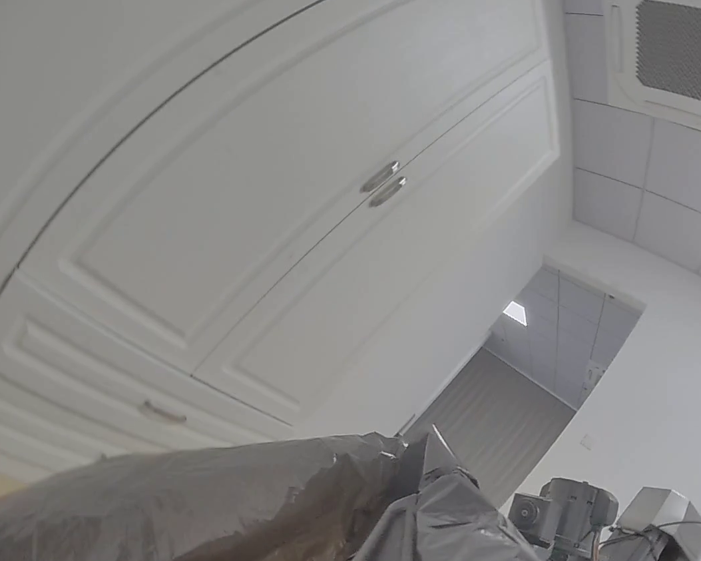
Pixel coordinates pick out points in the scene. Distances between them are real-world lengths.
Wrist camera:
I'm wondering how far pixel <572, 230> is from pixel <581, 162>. Close to 65.9 cm.
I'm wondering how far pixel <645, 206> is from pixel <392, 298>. Close to 231.1 cm.
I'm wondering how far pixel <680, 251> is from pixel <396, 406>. Close to 248.0 cm.
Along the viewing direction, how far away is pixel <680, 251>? Roughly 186.5 cm.
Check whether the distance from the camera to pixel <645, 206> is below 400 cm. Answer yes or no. Yes.
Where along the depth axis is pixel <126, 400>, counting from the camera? 63.0 cm, roughly.
